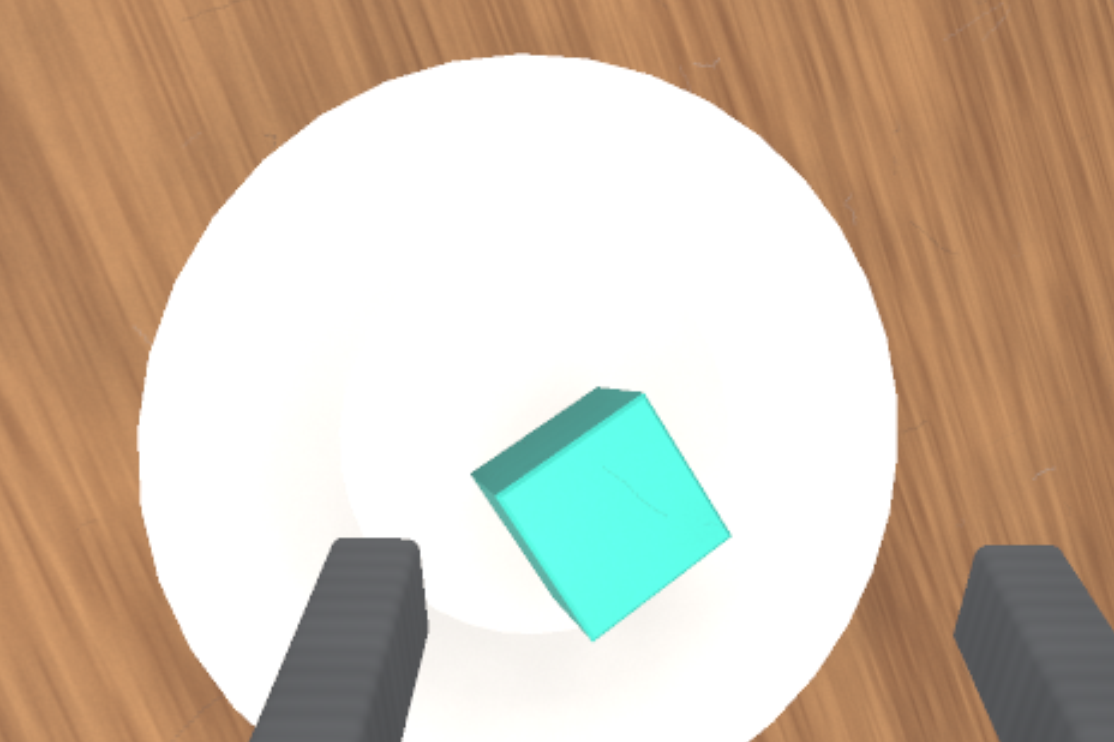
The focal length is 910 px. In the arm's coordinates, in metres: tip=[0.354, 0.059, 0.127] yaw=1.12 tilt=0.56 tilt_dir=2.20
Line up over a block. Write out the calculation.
Block: pixel (603, 507)
Spot straight below the gripper: (566, 506)
Gap right in the image ≈ 0.007 m
Gap up in the image ≈ 0.000 m
Image right, in the arm's axes = (cos(yaw), sin(yaw)) = (cos(1.12), sin(1.12)) = (0.436, 0.900)
Image up, in the arm's axes = (-sin(yaw), cos(yaw)) = (-0.900, 0.436)
Move = gap right × image right + gap up × image up = 0.007 × (0.436, 0.900) + 0.000 × (-0.900, 0.436) = (0.003, 0.006) m
New position = tip + move = (0.354, 0.059) + (0.003, 0.006) = (0.357, 0.065) m
Length of the move = √(0.003² + 0.006²) = 0.007 m
Lined up already (within 0.02 m)? 0.007 < 0.02, so yes
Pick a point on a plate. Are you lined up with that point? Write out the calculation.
Plate: pixel (471, 334)
Spot straight below the gripper: (566, 506)
Gap right in the image ≈ -0.013 m
Gap up in the image ≈ 0.031 m
Image right, in the arm's axes = (cos(yaw), sin(yaw)) = (cos(1.12), sin(1.12)) = (0.436, 0.900)
Image up, in the arm's axes = (-sin(yaw), cos(yaw)) = (-0.900, 0.436)
Move = gap right × image right + gap up × image up = -0.013 × (0.436, 0.900) + 0.031 × (-0.900, 0.436) = (-0.034, 0.002) m
New position = tip + move = (0.354, 0.059) + (-0.034, 0.002) = (0.320, 0.061) m
Length of the move = √((-0.034)² + 0.002²) = 0.034 m
Lined up (within 0.02 m)? 0.034 ≥ 0.02, so no
